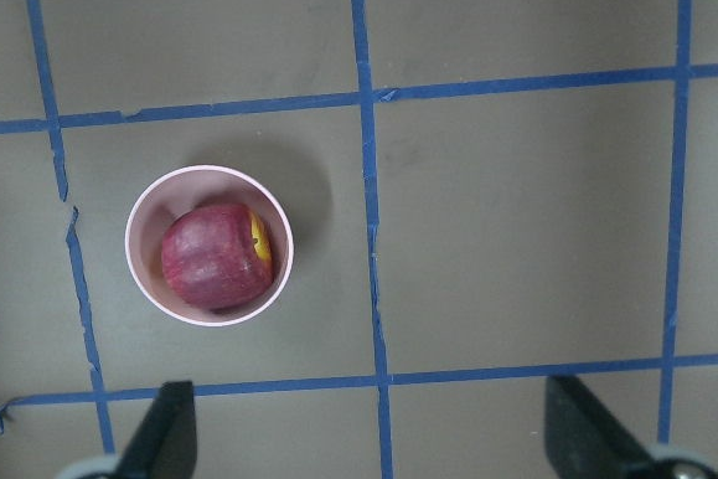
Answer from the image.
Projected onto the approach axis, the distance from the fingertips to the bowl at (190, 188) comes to 28.6 centimetres.
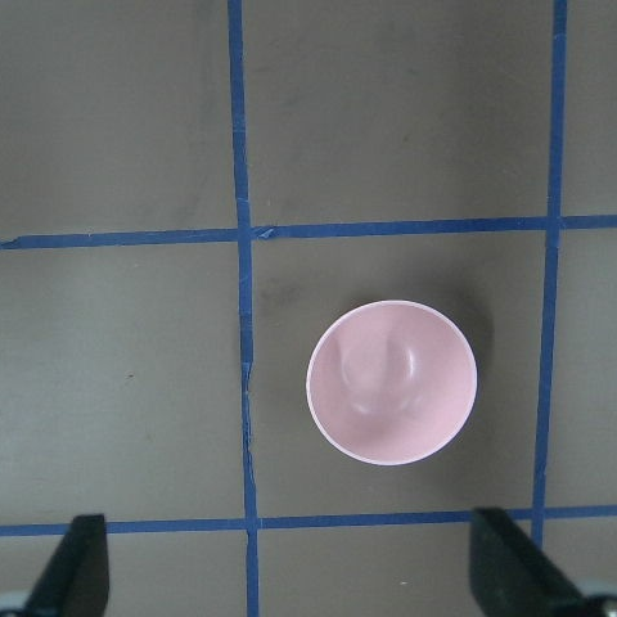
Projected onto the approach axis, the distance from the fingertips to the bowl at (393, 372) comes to 30.9 centimetres.
